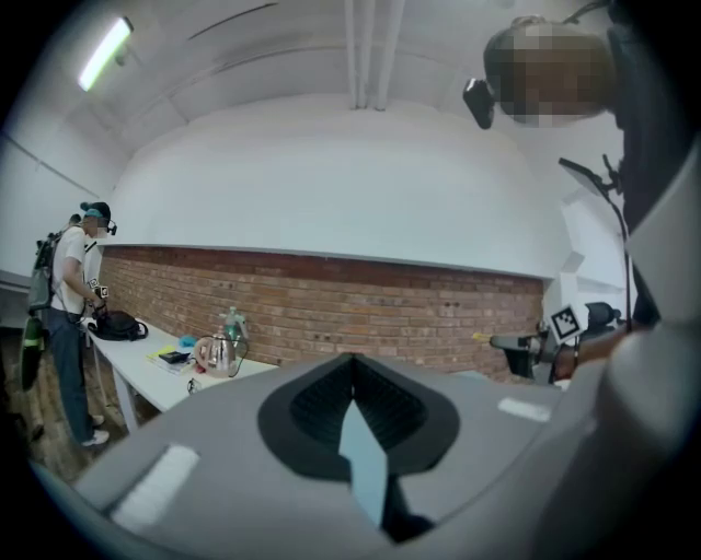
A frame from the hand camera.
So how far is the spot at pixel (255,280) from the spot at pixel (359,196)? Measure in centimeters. 77.9cm.
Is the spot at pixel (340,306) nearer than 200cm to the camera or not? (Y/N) Y.
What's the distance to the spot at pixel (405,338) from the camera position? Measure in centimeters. 88.5cm.
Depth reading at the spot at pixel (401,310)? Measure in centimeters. 91.2cm.
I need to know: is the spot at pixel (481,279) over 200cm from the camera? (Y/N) N.
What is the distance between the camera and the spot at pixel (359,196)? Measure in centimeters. 87.1cm.
